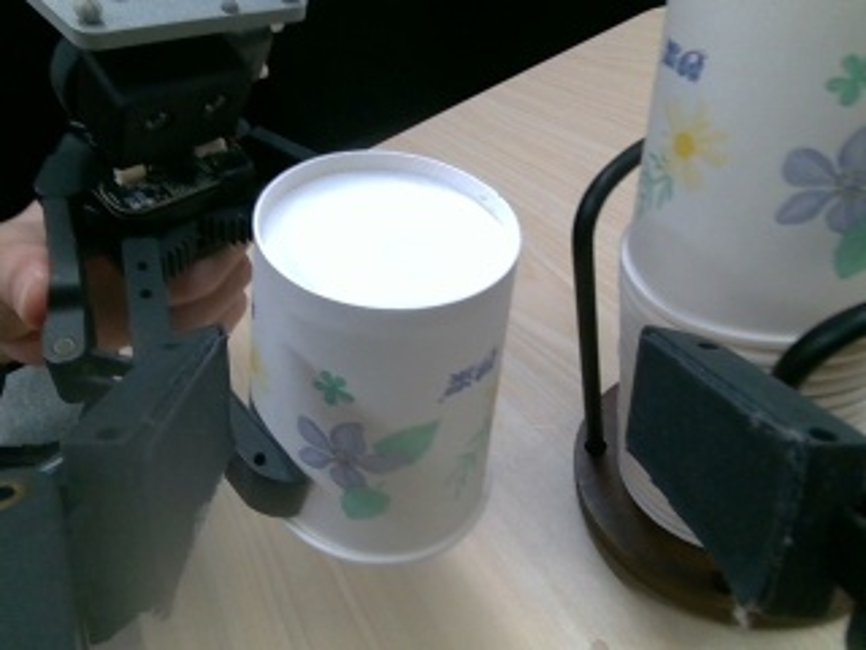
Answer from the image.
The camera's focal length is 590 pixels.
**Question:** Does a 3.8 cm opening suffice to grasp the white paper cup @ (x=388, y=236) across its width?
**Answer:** no

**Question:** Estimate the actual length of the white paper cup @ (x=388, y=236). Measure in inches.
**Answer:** I'd guess 3.9 in.

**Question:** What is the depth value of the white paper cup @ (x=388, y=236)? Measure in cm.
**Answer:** Close to 12.0 cm.

